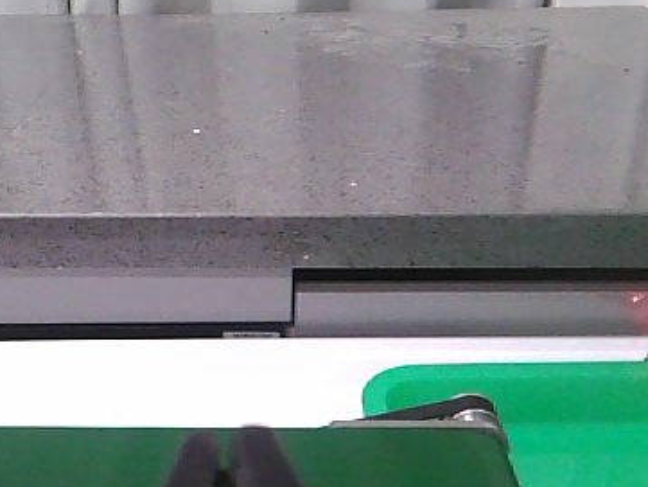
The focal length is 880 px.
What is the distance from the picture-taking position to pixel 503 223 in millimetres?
578

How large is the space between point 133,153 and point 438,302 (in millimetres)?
249

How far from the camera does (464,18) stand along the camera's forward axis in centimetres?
109.3

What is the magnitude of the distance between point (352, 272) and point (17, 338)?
9.34 inches

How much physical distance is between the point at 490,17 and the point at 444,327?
1.956ft

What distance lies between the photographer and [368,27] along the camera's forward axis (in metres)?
1.046

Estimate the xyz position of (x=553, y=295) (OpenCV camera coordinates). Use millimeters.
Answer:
(153, 35, 617)

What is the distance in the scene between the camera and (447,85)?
2.746 feet

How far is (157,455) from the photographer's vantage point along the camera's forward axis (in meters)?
0.383

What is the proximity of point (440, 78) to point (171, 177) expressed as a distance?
0.345 m

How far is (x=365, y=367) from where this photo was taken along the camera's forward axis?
57.8 centimetres

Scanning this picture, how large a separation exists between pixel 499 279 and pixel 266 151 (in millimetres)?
193

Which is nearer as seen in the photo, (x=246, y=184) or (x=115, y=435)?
(x=115, y=435)

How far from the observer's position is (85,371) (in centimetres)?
55.9

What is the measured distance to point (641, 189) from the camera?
61.7cm

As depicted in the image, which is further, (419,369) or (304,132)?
(304,132)

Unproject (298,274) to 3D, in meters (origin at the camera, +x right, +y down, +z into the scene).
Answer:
(-0.017, 0.021, 0.601)

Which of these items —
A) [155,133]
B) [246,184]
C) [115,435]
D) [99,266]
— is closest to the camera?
[115,435]

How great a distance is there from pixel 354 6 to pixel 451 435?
0.860 meters

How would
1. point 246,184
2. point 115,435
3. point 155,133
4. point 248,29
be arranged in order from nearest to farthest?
point 115,435 < point 246,184 < point 155,133 < point 248,29

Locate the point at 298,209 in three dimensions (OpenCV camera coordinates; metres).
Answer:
(-0.016, -0.022, 0.572)

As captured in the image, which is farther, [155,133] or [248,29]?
[248,29]

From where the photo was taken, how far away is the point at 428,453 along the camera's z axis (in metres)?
0.392
